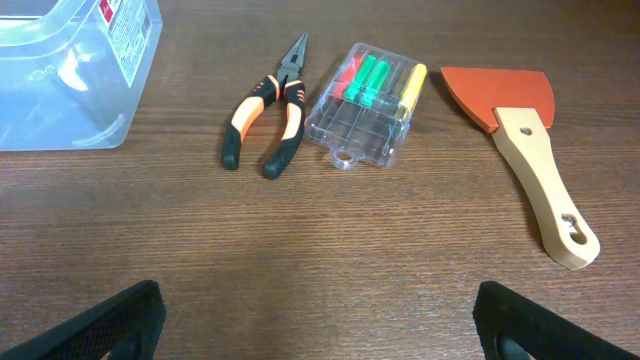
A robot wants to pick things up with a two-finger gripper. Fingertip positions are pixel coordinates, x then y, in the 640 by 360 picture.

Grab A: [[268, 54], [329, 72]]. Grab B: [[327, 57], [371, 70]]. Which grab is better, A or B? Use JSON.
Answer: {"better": "A", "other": "too_narrow"}

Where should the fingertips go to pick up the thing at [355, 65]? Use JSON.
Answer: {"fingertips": [[318, 88], [421, 114]]}

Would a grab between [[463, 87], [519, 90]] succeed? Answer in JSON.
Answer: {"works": false, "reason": "too_narrow"}

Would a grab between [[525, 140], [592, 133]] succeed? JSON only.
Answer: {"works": false, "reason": "finger_hits_object"}

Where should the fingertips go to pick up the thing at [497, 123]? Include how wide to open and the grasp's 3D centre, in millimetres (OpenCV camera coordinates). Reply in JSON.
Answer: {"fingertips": [[483, 144], [555, 141]], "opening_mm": 64, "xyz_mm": [163, -29, 259]}

